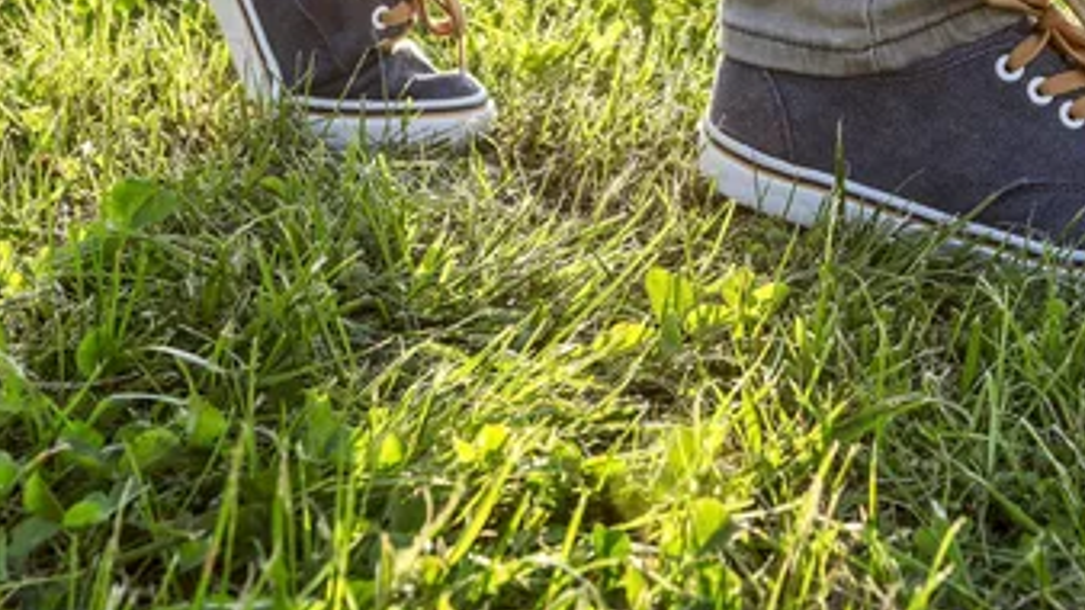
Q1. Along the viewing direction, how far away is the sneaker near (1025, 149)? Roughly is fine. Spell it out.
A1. eighty-five centimetres

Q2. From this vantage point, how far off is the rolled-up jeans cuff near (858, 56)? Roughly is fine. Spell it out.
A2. eighty-six centimetres

